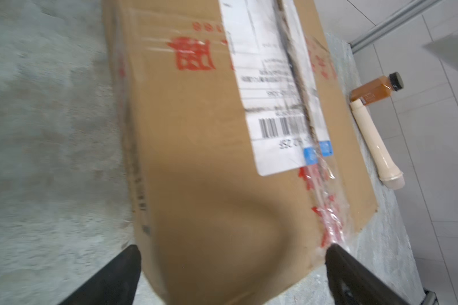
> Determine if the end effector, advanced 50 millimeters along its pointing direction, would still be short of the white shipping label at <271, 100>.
Yes.
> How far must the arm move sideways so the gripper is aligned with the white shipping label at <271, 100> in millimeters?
27 millimeters to the right.
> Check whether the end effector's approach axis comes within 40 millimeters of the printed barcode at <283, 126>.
No.
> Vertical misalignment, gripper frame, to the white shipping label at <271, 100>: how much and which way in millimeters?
55 millimeters up.
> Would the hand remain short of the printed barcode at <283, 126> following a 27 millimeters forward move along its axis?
Yes.
